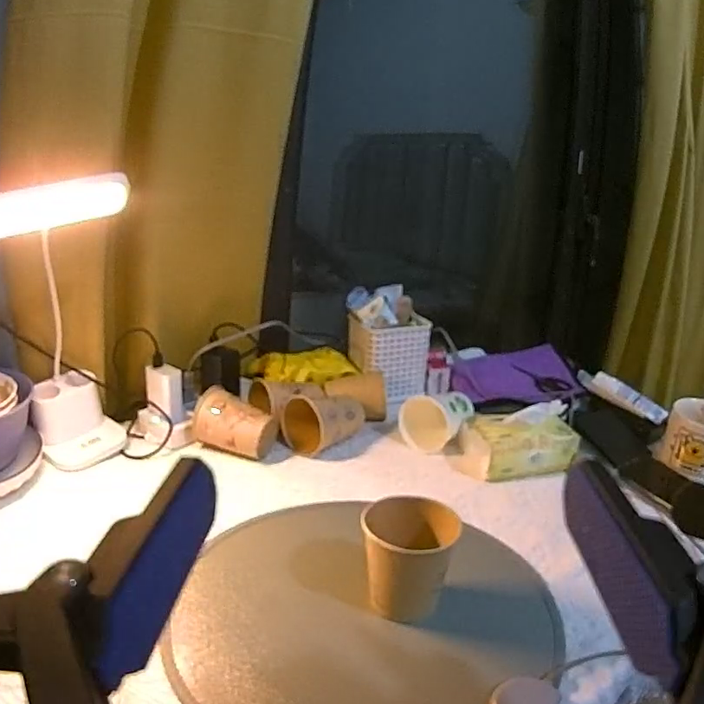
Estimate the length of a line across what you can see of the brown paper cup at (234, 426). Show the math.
Actual size ~ 9.8 cm
Edge pixels: (195, 407), (272, 445)
Apparent size = sqrt((272 - 195)**2 + (445 - 407)**2) = 86 px
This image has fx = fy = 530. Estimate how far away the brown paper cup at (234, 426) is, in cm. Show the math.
Depth = focal length * actual size / apparent size = 530 * 9.8 / 86 = 60.4 cm
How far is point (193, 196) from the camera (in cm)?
58.7
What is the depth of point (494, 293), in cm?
133.8
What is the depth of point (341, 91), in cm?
81.6
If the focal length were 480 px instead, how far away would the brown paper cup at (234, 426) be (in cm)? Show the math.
Depth = focal length * actual size / apparent size = 480 * 9.8 / 86 = 54.7 cm
